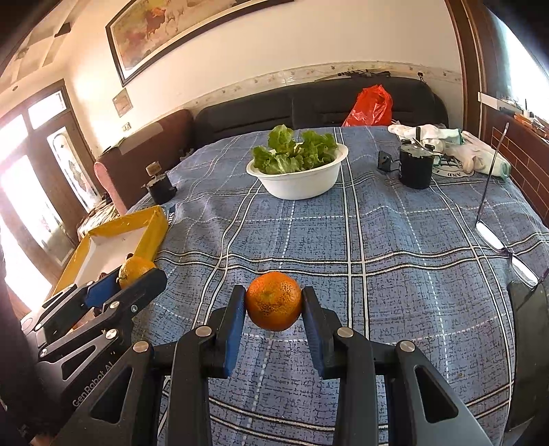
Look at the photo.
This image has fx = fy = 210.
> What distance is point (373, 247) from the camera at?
20.6cm.
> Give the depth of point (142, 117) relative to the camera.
172.4cm.
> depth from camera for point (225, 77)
132.7cm.
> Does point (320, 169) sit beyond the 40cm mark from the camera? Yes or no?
No.
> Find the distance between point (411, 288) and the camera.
15.9cm.
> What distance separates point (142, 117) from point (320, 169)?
242.6cm.
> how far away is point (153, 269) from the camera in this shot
13.2cm.
